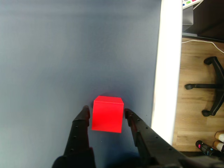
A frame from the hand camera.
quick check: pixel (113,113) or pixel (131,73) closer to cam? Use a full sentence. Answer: Of pixel (113,113) and pixel (131,73), the shallower in depth is pixel (113,113).
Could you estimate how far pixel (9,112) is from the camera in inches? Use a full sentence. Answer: Seen from the camera, pixel (9,112) lies at a depth of 6.4 inches.
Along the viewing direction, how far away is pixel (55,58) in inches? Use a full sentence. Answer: The z-distance from the camera to pixel (55,58) is 6.5 inches.
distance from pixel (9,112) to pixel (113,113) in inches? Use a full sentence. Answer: From pixel (9,112) to pixel (113,113) it is 8.0 inches.
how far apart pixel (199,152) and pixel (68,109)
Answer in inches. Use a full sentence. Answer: distance from pixel (199,152) to pixel (68,109) is roughly 64.2 inches
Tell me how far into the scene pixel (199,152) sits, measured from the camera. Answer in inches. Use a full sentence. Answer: In this image, the depth of pixel (199,152) is roughly 39.6 inches.
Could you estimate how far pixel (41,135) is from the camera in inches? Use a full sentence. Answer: Pixel (41,135) sits 6.4 inches from the camera.
